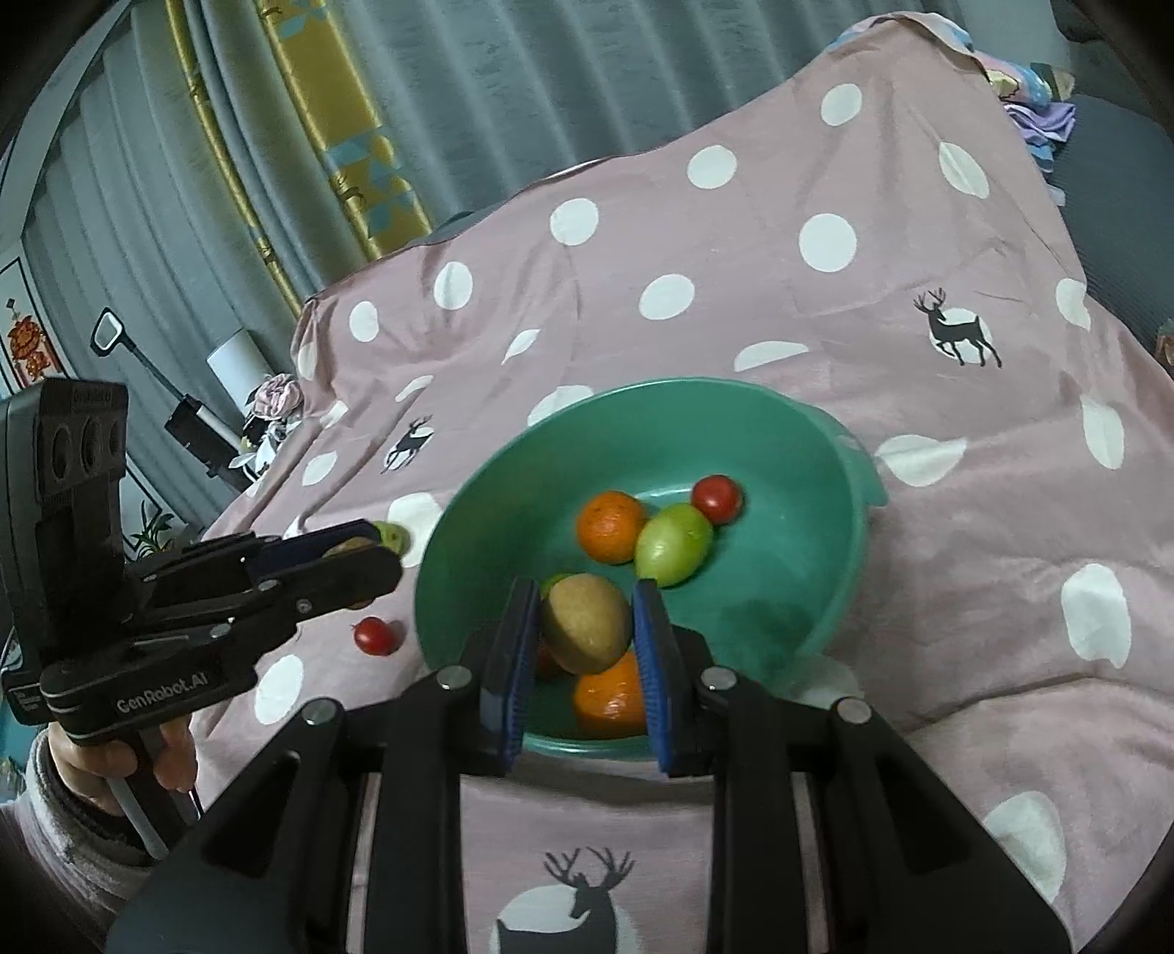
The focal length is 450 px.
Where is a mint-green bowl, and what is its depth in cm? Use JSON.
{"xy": [768, 597], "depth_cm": 21.4}
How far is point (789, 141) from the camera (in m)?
0.39
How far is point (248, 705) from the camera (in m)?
0.28
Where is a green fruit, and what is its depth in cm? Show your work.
Position in the image: (674, 541)
Edges: (642, 530), (704, 560)
Apparent size = √((704 − 642)² + (560 − 530)²) = 69 px
Physical size ≈ 3.7 cm
Distance = focal length × physical size / apparent size = 450 × 3.7 / 69 = 24.1 cm
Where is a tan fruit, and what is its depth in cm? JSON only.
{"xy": [585, 610], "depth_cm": 11.0}
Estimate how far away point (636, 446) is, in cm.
27.9
